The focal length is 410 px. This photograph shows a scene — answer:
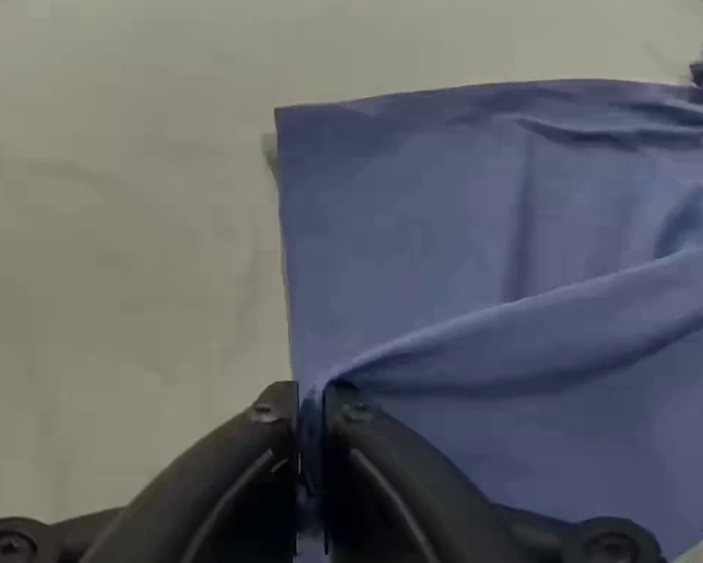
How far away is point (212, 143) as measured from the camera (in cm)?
27.3

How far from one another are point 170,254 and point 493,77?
0.29 m

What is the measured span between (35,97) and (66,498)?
38.9cm

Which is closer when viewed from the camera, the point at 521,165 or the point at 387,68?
the point at 521,165

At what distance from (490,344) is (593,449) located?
0.220 feet

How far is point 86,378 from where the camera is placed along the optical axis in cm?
18.9

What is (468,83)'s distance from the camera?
1.010ft

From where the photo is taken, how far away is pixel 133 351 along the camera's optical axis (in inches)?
7.79

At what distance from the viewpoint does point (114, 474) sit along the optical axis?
167 mm

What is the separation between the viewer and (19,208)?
0.24m

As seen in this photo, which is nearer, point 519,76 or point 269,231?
point 269,231

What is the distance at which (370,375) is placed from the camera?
155mm

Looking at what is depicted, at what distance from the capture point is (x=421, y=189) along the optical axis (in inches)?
9.47

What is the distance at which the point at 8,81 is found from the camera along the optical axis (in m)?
0.34

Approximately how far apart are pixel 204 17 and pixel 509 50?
1.090 feet

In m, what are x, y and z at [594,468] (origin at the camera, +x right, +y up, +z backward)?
(0.101, -0.081, -0.145)

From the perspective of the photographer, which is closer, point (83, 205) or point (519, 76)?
point (83, 205)

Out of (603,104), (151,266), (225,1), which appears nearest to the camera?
(151,266)

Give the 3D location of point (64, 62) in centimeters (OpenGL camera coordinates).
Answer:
(-32.8, 24.0, -34.6)

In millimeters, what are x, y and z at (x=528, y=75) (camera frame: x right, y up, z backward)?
(163, 175, -316)

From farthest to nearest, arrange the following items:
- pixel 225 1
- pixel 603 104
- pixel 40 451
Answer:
pixel 225 1 > pixel 603 104 > pixel 40 451

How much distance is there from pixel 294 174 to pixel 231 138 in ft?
0.23

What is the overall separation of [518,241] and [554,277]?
0.03 meters
